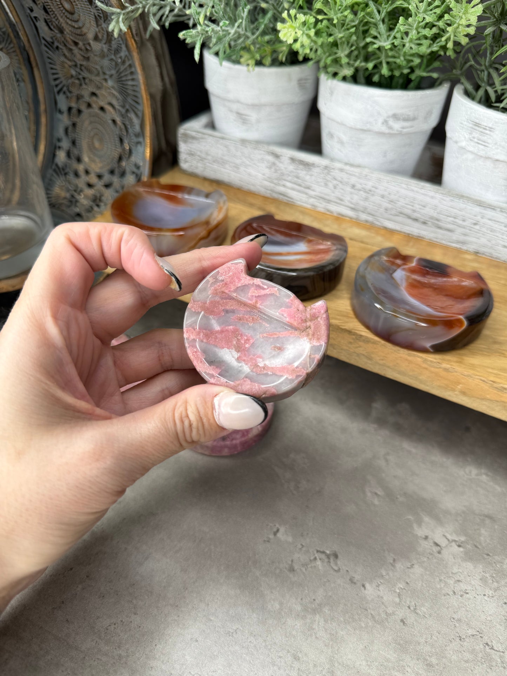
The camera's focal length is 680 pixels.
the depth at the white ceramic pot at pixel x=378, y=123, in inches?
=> approx. 17.2 inches
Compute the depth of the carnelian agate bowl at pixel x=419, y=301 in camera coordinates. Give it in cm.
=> approx. 38.5 centimetres
